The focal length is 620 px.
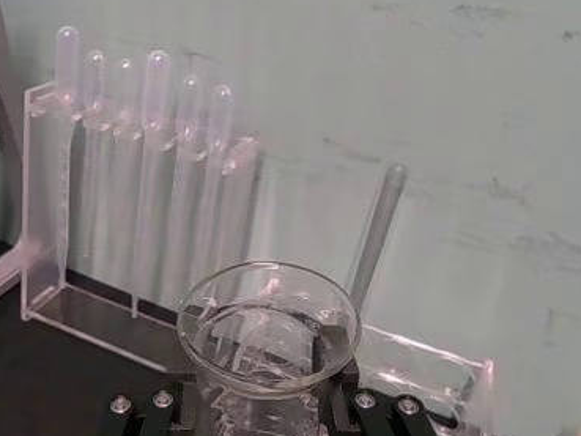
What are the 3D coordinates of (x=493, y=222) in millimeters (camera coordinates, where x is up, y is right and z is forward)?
(-2, 126, 404)

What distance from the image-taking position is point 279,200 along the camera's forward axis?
0.447 meters

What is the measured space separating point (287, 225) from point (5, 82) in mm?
225

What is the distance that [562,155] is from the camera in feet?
1.224

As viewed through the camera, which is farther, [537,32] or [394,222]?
[394,222]

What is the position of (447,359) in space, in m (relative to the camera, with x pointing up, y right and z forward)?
(-0.096, 0.107, 0.448)

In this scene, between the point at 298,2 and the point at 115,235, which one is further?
the point at 115,235

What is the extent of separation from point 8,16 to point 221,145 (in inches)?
8.83

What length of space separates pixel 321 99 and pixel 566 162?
0.490ft

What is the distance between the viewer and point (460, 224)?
41.1cm

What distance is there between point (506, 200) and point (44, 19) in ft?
1.154

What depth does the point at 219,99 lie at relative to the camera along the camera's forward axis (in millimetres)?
362

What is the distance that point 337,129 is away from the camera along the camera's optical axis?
1.344ft

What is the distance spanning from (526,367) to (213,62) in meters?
0.295

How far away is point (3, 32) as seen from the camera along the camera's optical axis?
1.291ft

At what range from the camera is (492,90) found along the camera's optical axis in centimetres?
36.9

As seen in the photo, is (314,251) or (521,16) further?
(314,251)

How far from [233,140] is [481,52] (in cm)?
15.6

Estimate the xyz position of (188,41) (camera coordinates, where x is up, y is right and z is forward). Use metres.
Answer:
(0.122, -0.071, 0.417)

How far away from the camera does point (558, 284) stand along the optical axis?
409 millimetres

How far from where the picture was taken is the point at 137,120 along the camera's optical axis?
391mm
